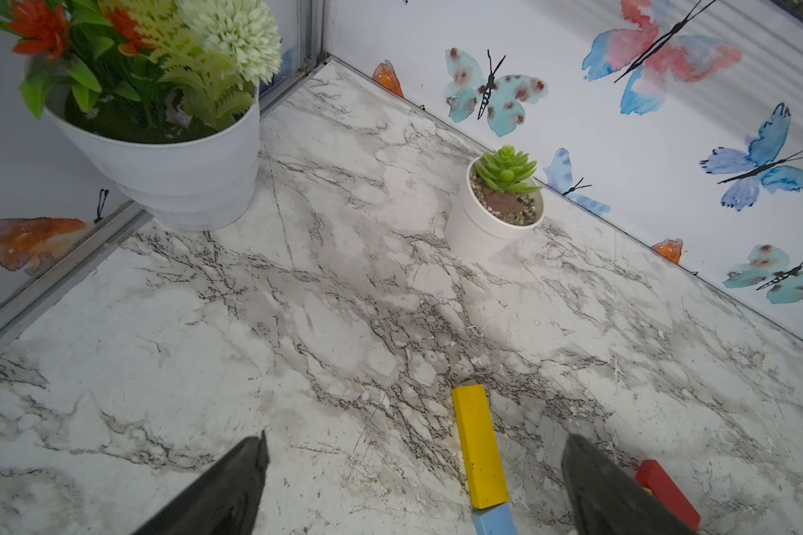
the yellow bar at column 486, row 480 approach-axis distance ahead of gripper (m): 0.095
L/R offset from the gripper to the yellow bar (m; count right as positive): 0.067
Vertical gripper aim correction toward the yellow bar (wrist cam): down
